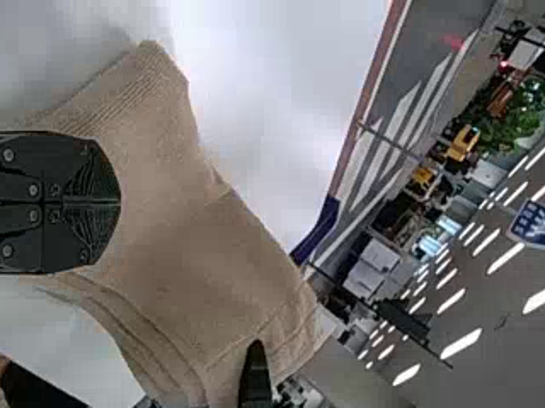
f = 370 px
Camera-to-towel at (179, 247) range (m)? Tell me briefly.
0.34 m.
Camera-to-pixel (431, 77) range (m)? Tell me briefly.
4.77 m.
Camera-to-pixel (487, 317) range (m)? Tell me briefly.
5.75 m.
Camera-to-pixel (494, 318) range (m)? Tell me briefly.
5.52 m.
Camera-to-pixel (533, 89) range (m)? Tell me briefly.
8.68 m.
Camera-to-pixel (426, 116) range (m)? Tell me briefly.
6.12 m.
